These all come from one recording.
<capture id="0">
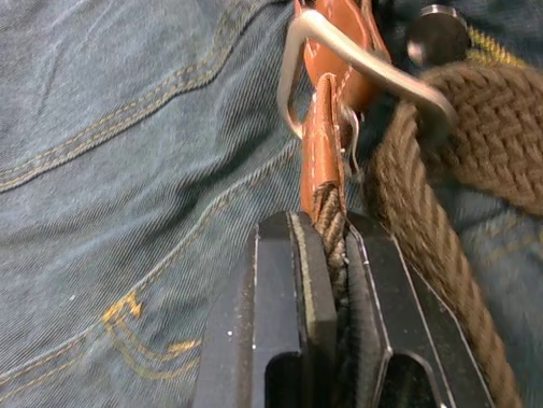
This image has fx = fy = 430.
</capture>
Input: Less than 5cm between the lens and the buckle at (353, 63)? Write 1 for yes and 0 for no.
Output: 0
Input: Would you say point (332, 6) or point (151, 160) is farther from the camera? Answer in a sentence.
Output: Looking at point (332, 6) and point (151, 160), the one further back is point (151, 160).
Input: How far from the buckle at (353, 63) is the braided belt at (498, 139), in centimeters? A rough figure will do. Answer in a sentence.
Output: Taking depth into account, the braided belt at (498, 139) and the buckle at (353, 63) are 4cm apart.
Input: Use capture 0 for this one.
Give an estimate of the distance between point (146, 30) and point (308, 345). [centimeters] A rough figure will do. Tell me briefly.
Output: A string stretched from point (146, 30) to point (308, 345) would measure 19cm.
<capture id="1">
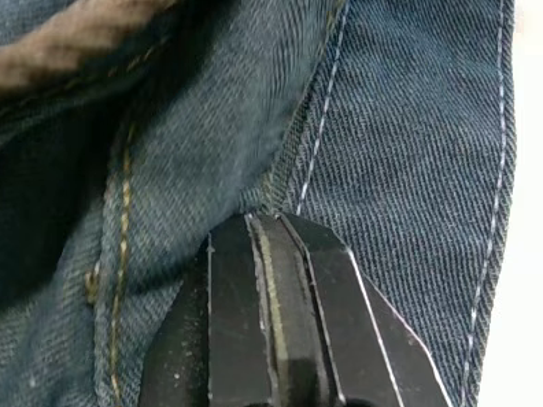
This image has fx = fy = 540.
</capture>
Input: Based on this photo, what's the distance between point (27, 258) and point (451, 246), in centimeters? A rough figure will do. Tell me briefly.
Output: The distance from point (27, 258) to point (451, 246) is 7cm.
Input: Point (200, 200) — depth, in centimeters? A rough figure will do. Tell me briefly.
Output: The depth of point (200, 200) is 8cm.
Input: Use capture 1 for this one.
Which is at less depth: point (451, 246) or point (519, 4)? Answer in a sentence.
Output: Of point (451, 246) and point (519, 4), the camera is closer to point (451, 246).
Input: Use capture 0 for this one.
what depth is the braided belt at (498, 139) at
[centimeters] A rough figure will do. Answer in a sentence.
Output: The camera is separated from the braided belt at (498, 139) by 10cm.
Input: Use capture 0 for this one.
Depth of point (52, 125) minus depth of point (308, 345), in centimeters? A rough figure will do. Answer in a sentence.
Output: The distance from the camera to point (52, 125) minus the distance to point (308, 345) comes out to 15cm.
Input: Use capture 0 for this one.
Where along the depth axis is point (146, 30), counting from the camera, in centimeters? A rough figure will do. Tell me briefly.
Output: The distance from the camera to point (146, 30) is 20cm.
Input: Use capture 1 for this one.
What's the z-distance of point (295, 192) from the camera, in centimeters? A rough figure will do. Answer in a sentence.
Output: Seen from the camera, point (295, 192) lies at a depth of 10cm.
